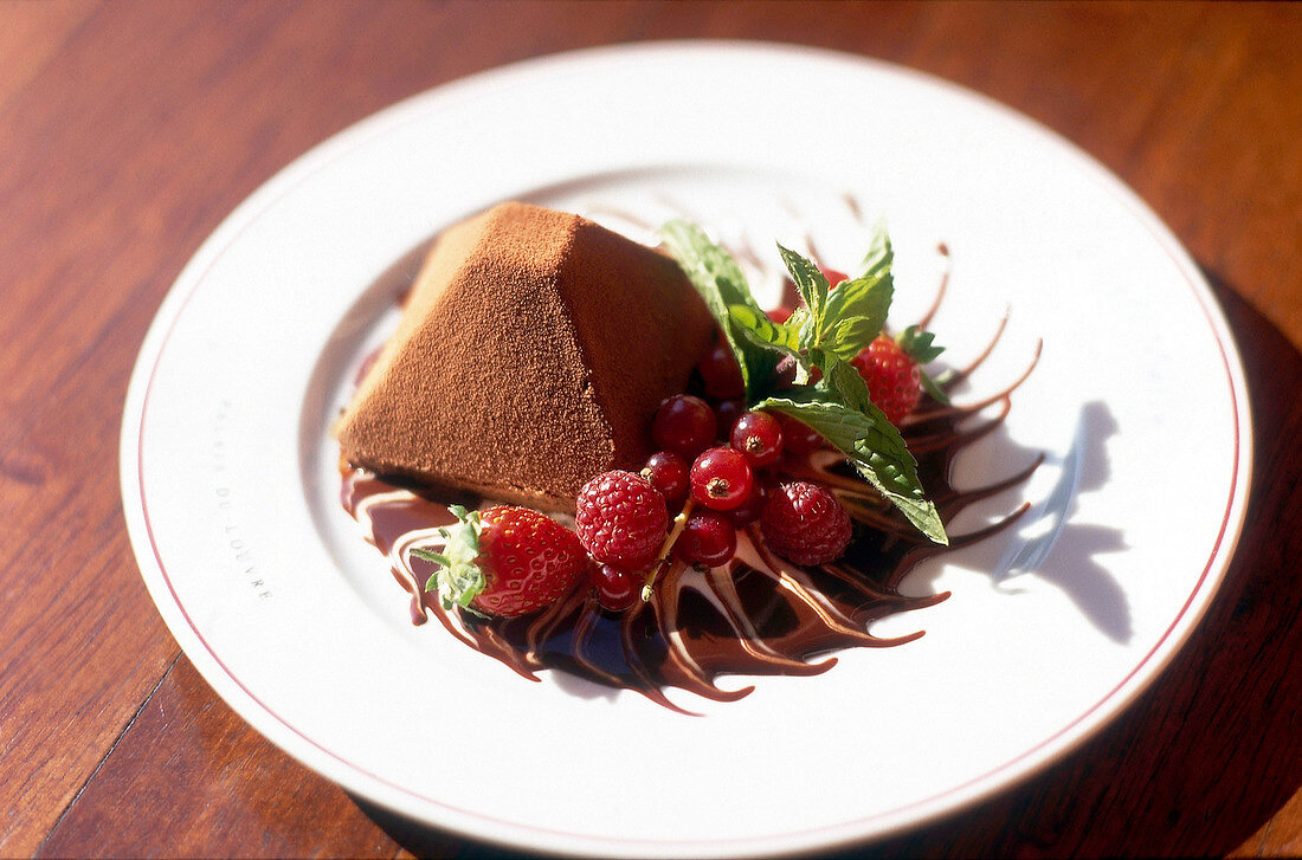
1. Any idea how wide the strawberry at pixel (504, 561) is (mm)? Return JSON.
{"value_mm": 24}
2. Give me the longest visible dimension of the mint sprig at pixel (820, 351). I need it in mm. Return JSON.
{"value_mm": 92}
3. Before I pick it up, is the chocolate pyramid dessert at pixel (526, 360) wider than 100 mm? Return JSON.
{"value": false}
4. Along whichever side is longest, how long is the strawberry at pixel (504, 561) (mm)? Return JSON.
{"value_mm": 37}
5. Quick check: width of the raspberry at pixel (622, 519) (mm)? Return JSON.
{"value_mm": 20}
